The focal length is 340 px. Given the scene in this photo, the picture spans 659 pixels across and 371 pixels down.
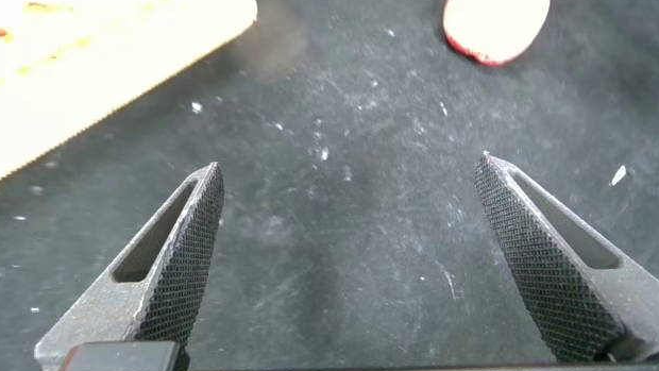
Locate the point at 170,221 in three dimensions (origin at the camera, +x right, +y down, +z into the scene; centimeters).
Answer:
(-4.4, 1.0, 9.3)

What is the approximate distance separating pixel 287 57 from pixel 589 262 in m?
0.22

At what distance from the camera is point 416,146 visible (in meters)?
0.24

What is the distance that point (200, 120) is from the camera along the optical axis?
218 mm

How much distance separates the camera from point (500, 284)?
0.713ft

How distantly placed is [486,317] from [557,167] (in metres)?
0.13

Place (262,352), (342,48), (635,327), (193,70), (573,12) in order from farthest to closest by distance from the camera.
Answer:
1. (573,12)
2. (342,48)
3. (193,70)
4. (262,352)
5. (635,327)

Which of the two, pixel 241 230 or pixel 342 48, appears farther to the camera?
pixel 342 48

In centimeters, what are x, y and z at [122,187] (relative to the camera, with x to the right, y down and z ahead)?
(-12.2, 0.1, 19.9)

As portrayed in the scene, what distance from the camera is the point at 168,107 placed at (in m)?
0.22

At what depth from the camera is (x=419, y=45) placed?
0.889ft

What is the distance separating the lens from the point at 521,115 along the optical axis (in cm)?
26.7

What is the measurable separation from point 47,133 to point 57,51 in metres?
0.06

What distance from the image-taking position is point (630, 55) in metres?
0.31

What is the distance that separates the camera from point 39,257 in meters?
0.18

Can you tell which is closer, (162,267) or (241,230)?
(162,267)

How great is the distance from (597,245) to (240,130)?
191 millimetres

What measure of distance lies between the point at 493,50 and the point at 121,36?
0.25 meters

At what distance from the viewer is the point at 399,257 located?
21.2cm

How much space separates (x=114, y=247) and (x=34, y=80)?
0.303ft

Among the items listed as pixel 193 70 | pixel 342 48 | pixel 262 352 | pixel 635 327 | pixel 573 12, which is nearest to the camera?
pixel 635 327

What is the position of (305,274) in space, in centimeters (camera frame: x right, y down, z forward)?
(-1.4, 5.1, 19.8)
